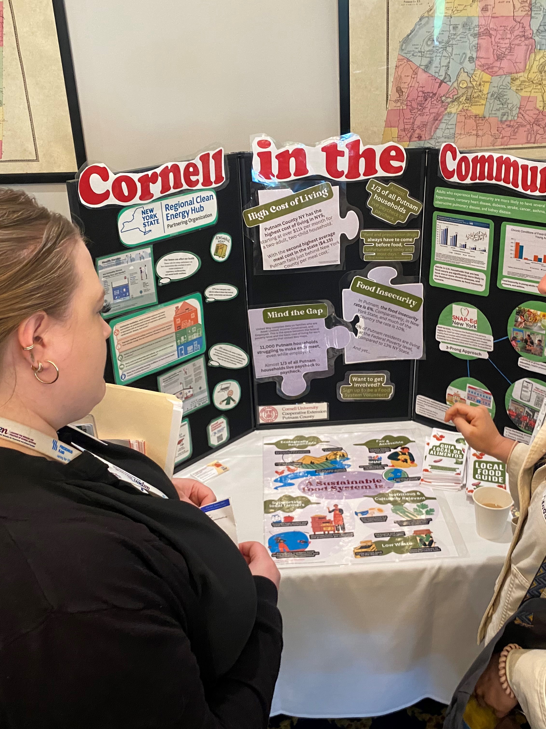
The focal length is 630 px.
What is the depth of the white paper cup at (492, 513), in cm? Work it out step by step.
Edges: (492, 486), (492, 540)
Actual span ≈ 12.1 cm
Span in pixels = 540 - 486 = 54 px
Depth = focal length · actual span / span in pixels = 630 · 12.1 / 54 = 141.2 cm
